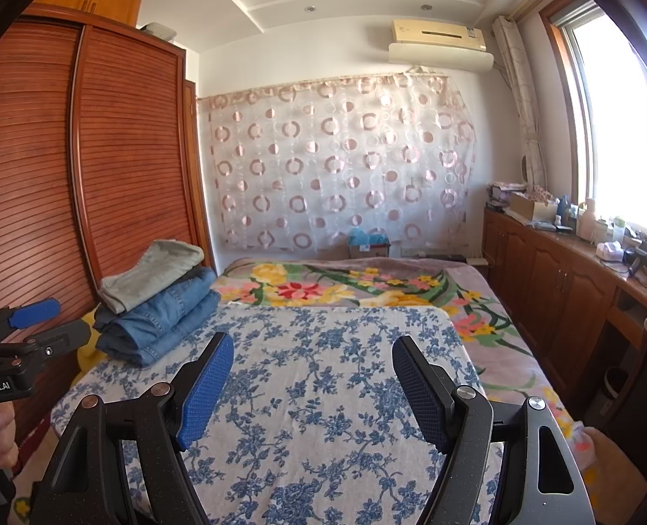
Q1. Which is further into the scene, the point at column 99, row 269 or the blue-flowered white bedspread at column 320, row 369? Answer in a sentence.
A1. In terms of distance to the camera, between the point at column 99, row 269 and the blue-flowered white bedspread at column 320, row 369 the larger belongs to the point at column 99, row 269.

Q2. How far back from the lens is the point at column 346, row 56? Answer in a sentence.
A2. Looking through the camera, the point at column 346, row 56 is about 1.73 metres away.

Q3. Is distance camera to the circle-patterned sheer curtain at column 341, row 165 smaller than 4 metres? Reply YES or NO.
A3. YES

Q4. How far off is the point at column 249, row 339 from whoever took this picture? Answer in a sentence.
A4. In this image, the depth of the point at column 249, row 339 is roughly 0.47 metres.

